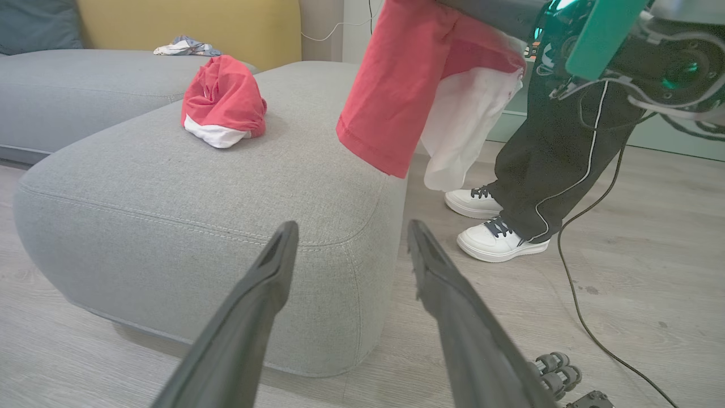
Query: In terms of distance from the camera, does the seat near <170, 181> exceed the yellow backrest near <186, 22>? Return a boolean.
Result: False
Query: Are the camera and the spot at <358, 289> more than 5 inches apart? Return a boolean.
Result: True
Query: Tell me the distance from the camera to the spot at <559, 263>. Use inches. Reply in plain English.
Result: The camera is 30.6 inches from the spot at <559, 263>.
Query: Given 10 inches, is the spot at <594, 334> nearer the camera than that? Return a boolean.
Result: False
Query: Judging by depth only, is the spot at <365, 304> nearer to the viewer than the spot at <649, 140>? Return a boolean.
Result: True
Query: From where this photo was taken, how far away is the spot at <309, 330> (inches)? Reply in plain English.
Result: The spot at <309, 330> sits about 13.2 inches away.
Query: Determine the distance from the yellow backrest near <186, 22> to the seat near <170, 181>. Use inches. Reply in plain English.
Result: Roughly 47.4 inches.
